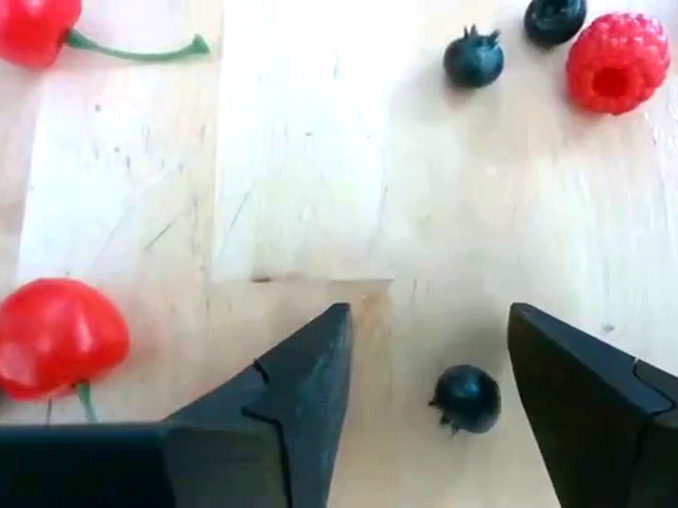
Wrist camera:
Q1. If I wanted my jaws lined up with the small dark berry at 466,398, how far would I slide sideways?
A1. 0.005 metres right

